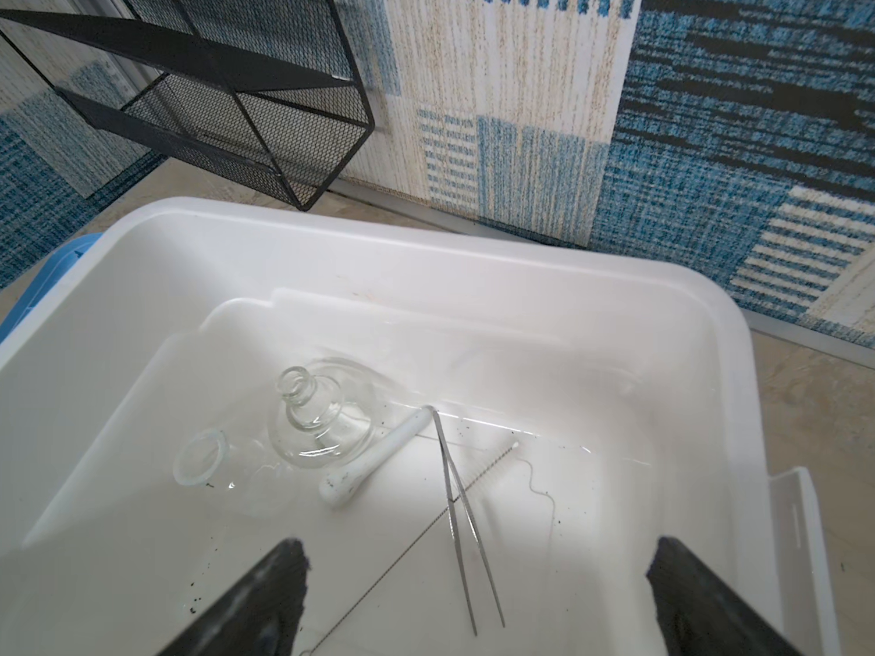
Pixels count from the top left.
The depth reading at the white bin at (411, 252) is 19.6 cm.
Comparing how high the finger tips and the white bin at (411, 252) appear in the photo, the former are lower.
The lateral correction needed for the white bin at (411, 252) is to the left.
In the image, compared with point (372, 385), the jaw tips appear lower.
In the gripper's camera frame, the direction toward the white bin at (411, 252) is up.
